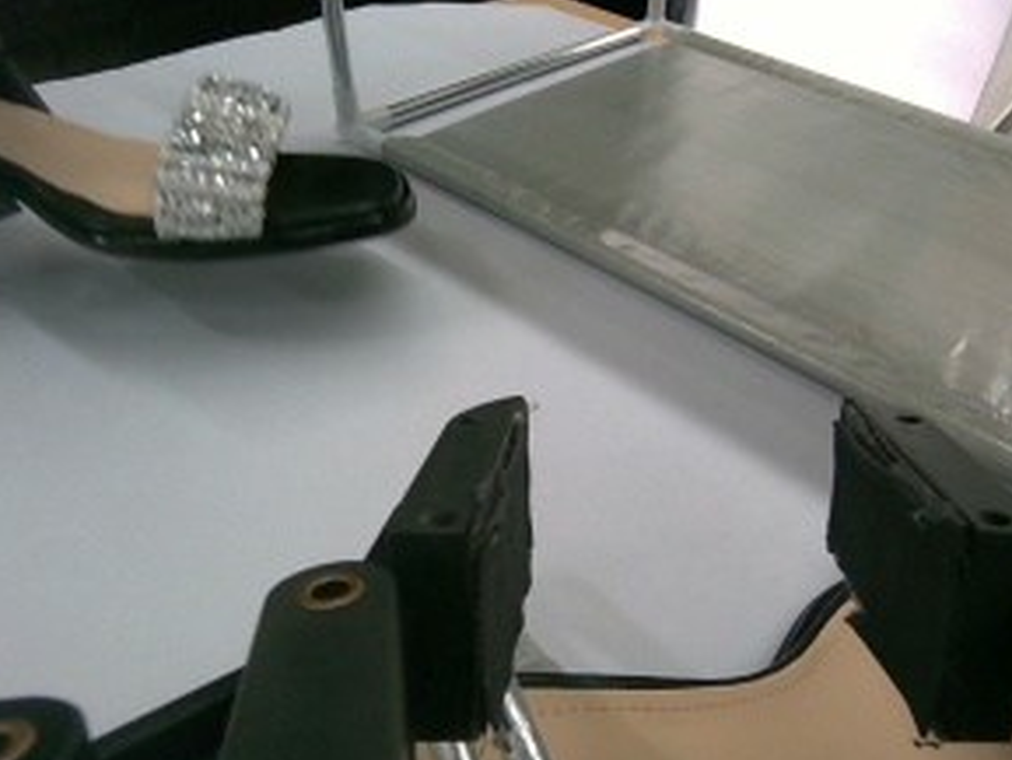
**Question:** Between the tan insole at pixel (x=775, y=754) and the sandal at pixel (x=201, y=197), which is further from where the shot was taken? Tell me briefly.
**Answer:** The sandal lies farther out.

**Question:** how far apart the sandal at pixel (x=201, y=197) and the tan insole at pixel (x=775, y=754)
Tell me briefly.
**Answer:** 0.235m or so.

